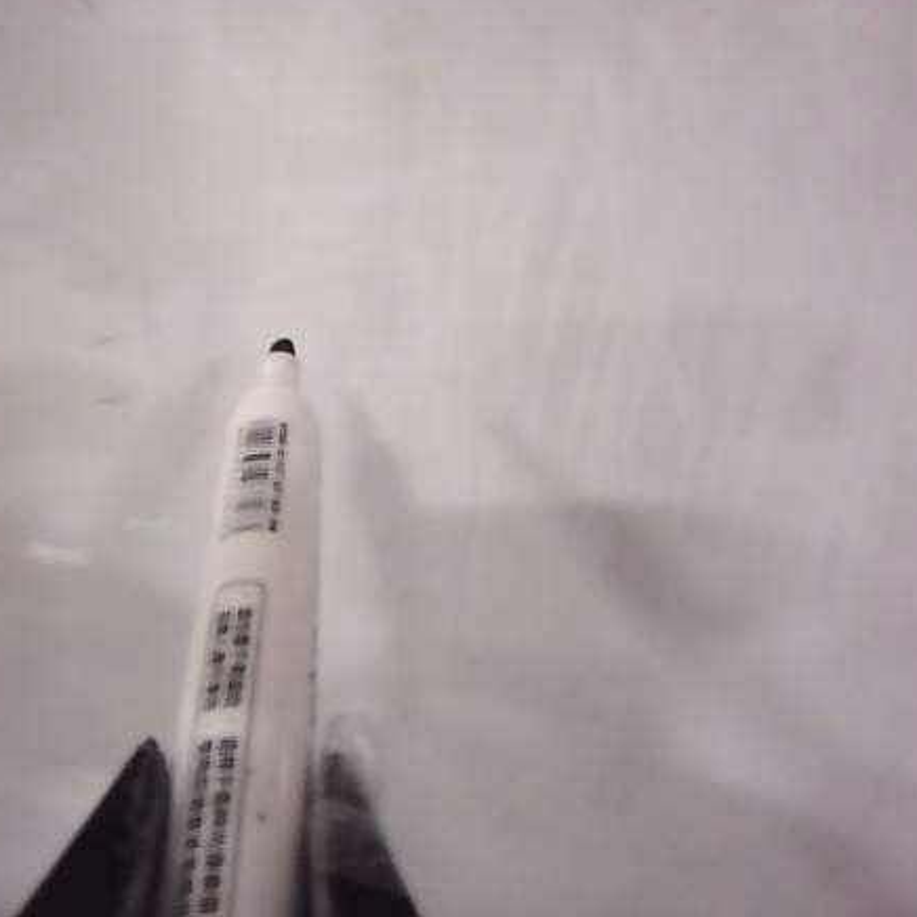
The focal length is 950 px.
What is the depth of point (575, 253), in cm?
19.3
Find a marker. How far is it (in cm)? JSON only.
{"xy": [249, 705], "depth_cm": 9.7}
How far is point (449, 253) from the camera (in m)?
0.203
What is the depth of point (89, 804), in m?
0.304
